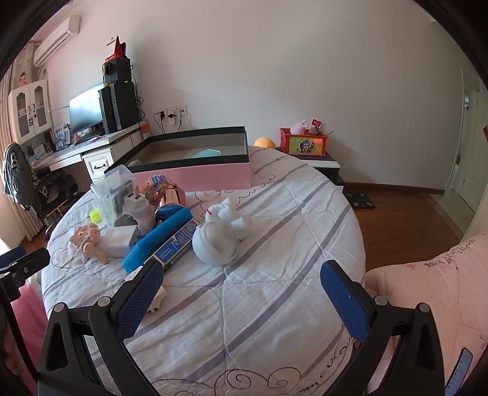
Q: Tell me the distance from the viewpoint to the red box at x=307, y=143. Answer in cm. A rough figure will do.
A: 124cm.
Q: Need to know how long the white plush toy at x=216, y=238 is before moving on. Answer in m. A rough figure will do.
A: 0.06m.
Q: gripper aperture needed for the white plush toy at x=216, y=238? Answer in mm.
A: 40mm.
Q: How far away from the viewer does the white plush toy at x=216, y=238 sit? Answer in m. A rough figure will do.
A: 0.18m.
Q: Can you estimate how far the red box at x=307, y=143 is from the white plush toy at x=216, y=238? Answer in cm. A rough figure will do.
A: 128cm.
